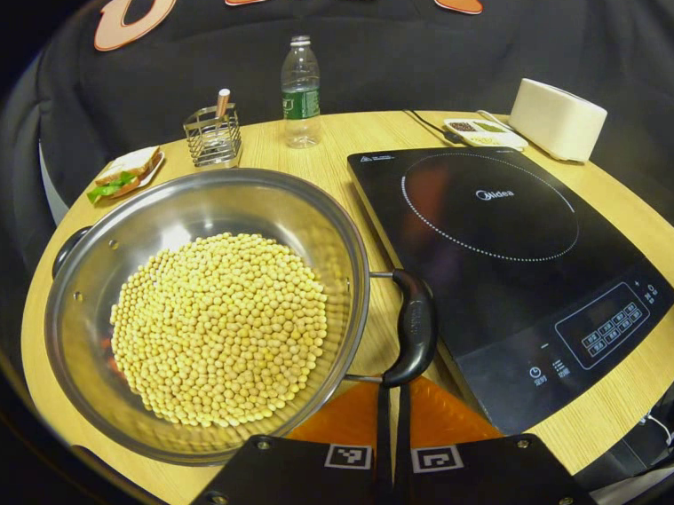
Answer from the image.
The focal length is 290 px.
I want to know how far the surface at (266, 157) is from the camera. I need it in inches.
From the lens, the surface at (266, 157) is about 17.6 inches away.

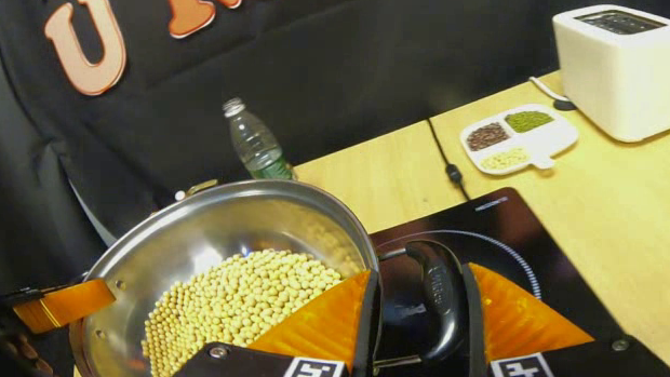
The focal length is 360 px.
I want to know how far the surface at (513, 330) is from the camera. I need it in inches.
From the lens, the surface at (513, 330) is about 3.7 inches away.

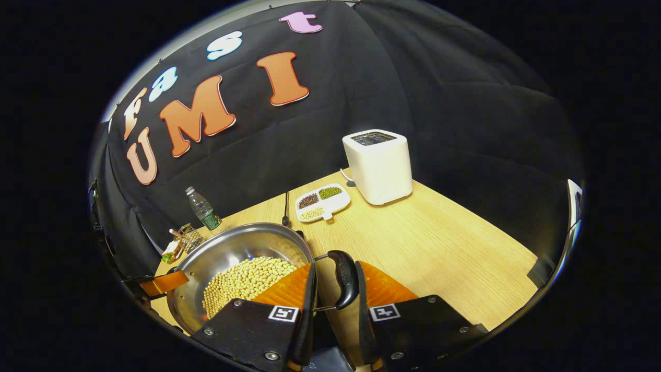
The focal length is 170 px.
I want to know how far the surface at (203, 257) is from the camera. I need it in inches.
From the lens, the surface at (203, 257) is about 8.5 inches away.

